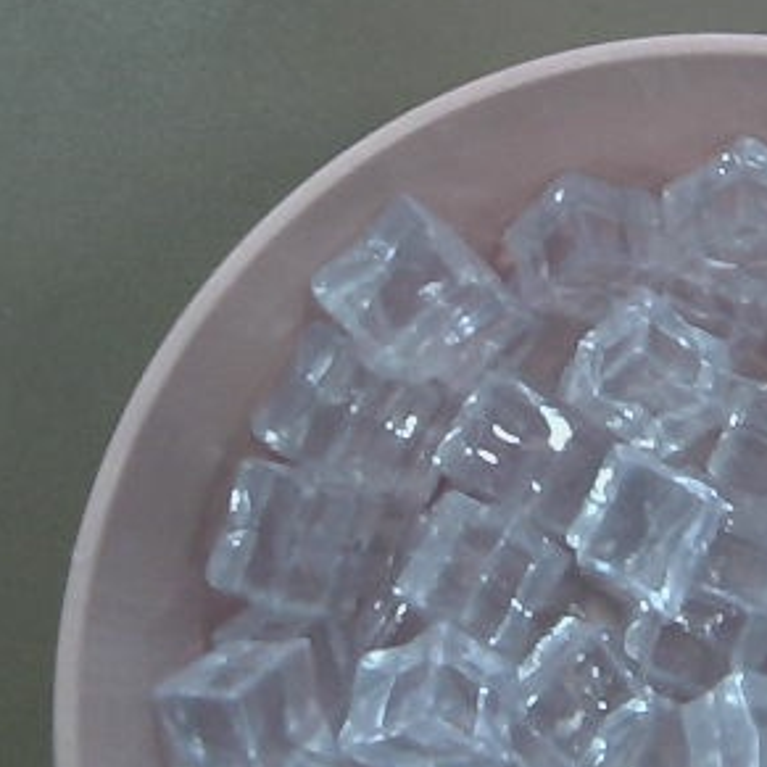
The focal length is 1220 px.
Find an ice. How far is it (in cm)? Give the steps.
Location: (423, 307)
Endpoints: (364, 358), (474, 256)
Apparent span = sqrt((474 - 364)^2 + (358 - 256)^2) = 150 px
Actual span: about 2.7 cm
Distance from the camera = focal length * actual span / apparent span = 1220 * 2.7 / 150 = 22.0 cm
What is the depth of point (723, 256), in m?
0.23
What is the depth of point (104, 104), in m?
0.29
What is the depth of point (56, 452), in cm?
28.2
